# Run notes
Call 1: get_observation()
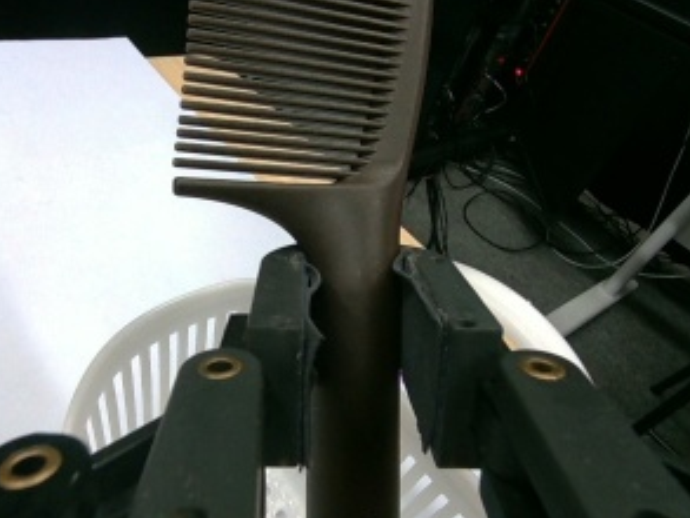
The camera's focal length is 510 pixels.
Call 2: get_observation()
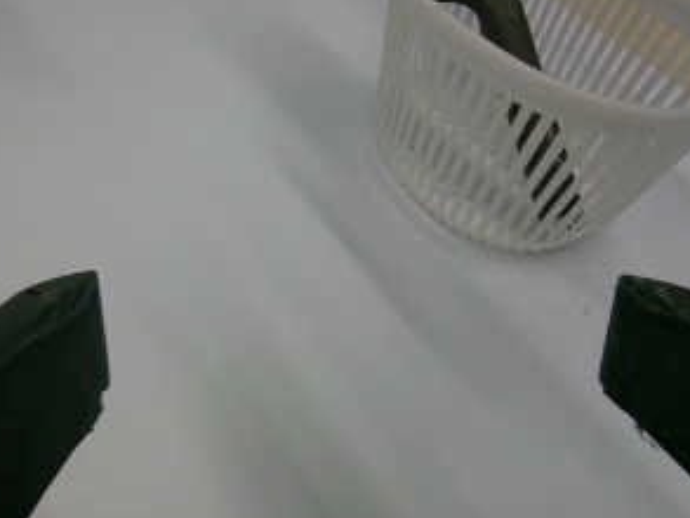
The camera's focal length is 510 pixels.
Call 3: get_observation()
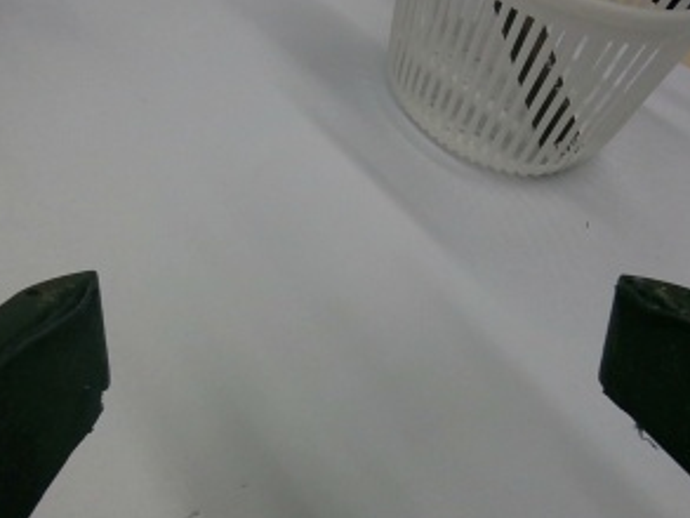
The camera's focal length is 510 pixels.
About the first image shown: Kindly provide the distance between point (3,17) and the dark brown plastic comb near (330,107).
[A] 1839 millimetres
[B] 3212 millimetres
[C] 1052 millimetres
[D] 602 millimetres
D
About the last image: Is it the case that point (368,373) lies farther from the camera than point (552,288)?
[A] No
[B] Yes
A
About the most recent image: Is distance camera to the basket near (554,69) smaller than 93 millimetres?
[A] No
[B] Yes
A
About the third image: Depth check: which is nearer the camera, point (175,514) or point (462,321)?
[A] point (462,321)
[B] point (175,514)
B
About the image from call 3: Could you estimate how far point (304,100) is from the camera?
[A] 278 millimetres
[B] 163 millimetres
A
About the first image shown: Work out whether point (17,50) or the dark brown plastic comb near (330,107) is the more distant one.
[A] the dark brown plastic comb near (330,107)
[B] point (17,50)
B
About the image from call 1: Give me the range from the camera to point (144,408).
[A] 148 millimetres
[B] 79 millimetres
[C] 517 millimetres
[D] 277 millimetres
A
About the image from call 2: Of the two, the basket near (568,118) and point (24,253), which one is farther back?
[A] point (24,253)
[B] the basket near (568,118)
A
